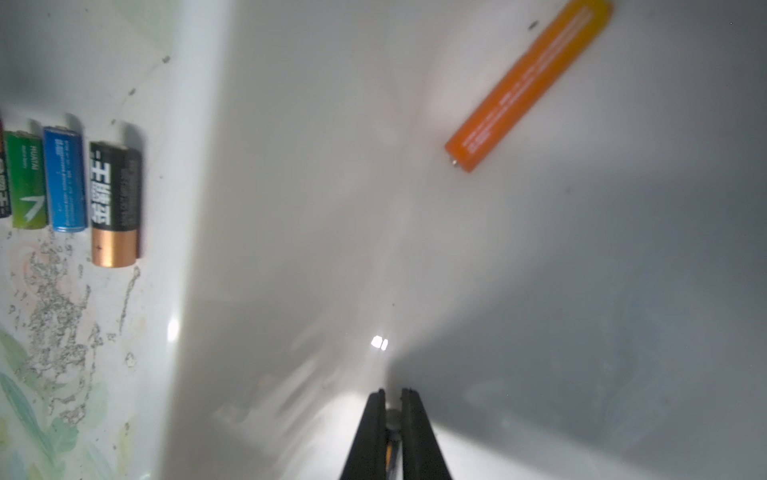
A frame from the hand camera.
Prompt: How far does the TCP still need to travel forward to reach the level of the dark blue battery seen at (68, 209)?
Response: around 0.061 meters

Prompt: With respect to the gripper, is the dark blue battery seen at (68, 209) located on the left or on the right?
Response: left

